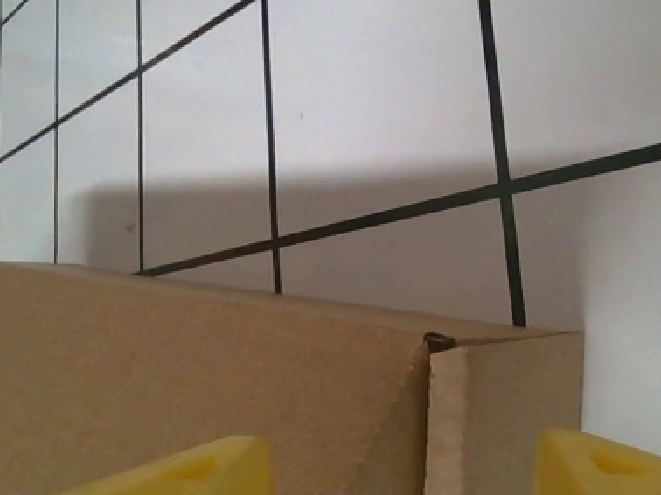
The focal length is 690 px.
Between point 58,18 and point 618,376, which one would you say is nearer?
point 618,376

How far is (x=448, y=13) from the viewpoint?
19.9cm

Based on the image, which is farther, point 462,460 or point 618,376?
point 618,376

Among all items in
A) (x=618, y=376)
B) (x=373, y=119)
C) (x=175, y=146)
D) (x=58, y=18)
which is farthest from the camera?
(x=58, y=18)

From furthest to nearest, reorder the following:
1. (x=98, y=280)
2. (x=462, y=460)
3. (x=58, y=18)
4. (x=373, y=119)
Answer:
(x=58, y=18), (x=98, y=280), (x=373, y=119), (x=462, y=460)

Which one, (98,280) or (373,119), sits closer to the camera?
(373,119)

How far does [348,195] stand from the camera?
0.228m

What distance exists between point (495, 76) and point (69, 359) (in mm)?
154

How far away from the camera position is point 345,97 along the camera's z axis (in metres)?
0.231

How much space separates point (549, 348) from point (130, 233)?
9.29 inches

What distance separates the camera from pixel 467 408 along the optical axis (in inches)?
5.14

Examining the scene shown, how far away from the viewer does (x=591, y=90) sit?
0.165 meters

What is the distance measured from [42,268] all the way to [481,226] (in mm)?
181

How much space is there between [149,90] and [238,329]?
0.195m

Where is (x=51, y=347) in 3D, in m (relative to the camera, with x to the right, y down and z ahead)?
(-0.090, 0.032, 0.233)

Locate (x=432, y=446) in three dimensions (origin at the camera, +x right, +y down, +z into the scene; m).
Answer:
(0.020, 0.038, 0.133)

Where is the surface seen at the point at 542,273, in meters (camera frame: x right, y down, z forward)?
(0.054, 0.007, 0.173)

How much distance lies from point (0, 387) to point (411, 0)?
18.4 centimetres

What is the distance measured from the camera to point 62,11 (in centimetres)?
41.8

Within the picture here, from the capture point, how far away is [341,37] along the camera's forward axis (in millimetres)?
233

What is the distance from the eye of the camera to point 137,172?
0.337 m

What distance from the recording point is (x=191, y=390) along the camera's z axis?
0.173m

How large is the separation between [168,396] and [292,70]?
0.424ft
